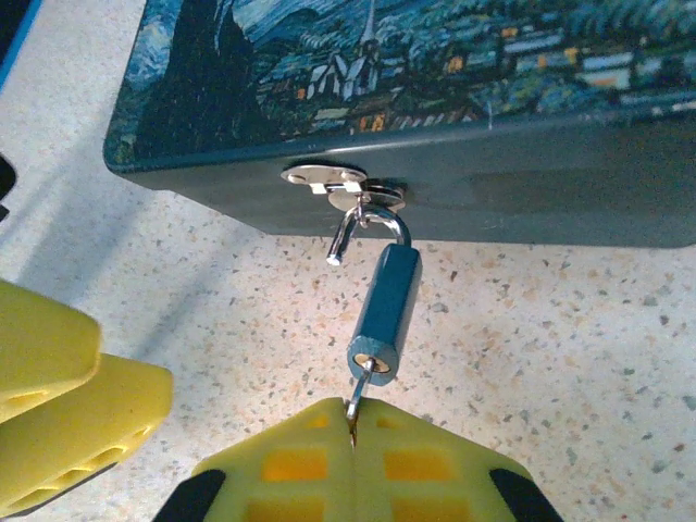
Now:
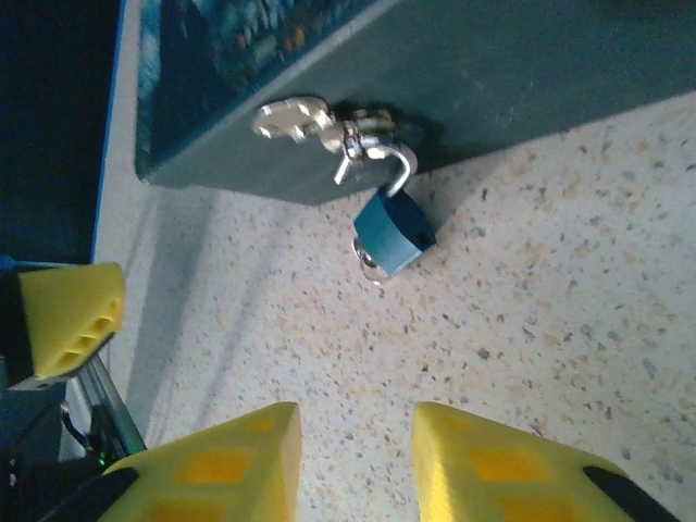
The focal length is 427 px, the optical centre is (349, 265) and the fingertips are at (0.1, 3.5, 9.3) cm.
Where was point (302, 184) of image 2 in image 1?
[278, 217]
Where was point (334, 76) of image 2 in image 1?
[390, 162]
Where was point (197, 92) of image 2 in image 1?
[224, 115]
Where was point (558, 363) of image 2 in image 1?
[495, 439]
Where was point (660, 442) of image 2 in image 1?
[570, 519]
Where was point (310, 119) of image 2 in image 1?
[339, 182]
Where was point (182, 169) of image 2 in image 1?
[170, 176]
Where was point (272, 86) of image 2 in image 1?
[330, 152]
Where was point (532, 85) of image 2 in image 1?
[525, 209]
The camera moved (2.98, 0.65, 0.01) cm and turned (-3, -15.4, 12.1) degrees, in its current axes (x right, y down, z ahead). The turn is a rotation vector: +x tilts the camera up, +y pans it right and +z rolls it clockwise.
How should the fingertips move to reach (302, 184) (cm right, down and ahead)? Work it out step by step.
In image 1: (278, 217)
Lens distortion: small
Corrected for the turn = (278, 217) rotated by (3, 15.4, -12.1) degrees = (382, 199)
Disparity in x = 382 − 302 = 80 px
Pixels from centre = 382 − 349 = 33 px
Depth = (focal length × move right − pixels from centre × move ahead) ÷ disparity = (427 × 2.98 − 33 × 0.01) ÷ 80 = (1272.46 − 0.33) ÷ 80 = 1272.13 ÷ 80 = 15.9 cm
Right of the camera = (x − centre x) × depth ÷ focal length = (302 − 349) × 15.9 ÷ 427 = -1.8 cm
Down from the camera = (y − centre y) × depth ÷ focal length = (184 − 265) × 15.9 ÷ 427 = -3.0 cm
Offset = (right, down, depth) − fingertips = (-1.8, -3.0, 15.9) − (0.1, 3.5, 9.3) = (-1.9, -6.5, 6.6) cm
If I closed now, would that point be between the fingertips? no
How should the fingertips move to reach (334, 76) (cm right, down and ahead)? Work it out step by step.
In image 1: (390, 162)
Lens distortion: small
Corrected for the turn = (390, 162) rotated by (3, 15.4, -12.1) degrees = (485, 112)
Disparity in x = 485 − 334 = 151 px
Pixels from centre = 485 − 349 = 136 px
Depth = (focal length × move right − pixels from centre × move ahead) ÷ disparity = (427 × 2.98 − 136 × 0.01) ÷ 151 = (1272.46 − 1.36) ÷ 151 = 1271.1 ÷ 151 = 8.4 cm
Right of the camera = (x − centre x) × depth ÷ focal length = (334 − 349) × 8.4 ÷ 427 = -0.3 cm
Down from the camera = (y − centre y) × depth ÷ focal length = (76 − 265) × 8.4 ÷ 427 = -3.7 cm
Offset = (right, down, depth) − fingertips = (-0.3, -3.7, 8.4) − (0.1, 3.5, 9.3) = (-0.4, -7.2, -0.9) cm
If I closed now, would that point be between the fingertips? no
